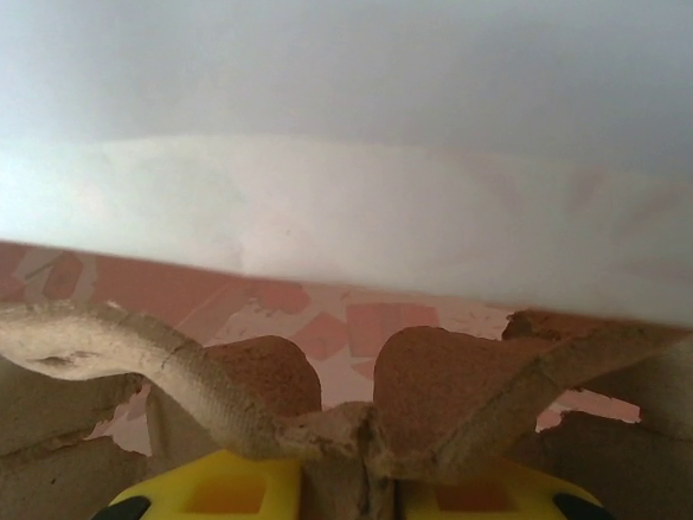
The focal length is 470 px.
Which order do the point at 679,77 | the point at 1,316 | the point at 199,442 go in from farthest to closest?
the point at 199,442 → the point at 1,316 → the point at 679,77

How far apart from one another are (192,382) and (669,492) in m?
0.08

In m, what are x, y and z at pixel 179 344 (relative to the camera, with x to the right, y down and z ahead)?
(-0.023, 0.012, 0.064)

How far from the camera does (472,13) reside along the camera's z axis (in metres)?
0.04

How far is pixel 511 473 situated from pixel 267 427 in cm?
3.6

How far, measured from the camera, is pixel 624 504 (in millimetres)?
87

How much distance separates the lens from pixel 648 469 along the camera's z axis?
85mm

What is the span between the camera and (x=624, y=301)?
0.199 feet

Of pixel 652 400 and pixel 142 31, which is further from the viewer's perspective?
pixel 652 400

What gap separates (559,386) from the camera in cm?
6.1

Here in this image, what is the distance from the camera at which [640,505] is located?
85 millimetres

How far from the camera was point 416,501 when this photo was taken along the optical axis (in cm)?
6.0

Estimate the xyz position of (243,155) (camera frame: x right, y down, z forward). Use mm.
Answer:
(-12, -12, 52)

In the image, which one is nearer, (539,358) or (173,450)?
(539,358)

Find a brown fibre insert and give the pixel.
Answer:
(441, 376)

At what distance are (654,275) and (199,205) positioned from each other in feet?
0.19

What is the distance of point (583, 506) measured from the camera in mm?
58
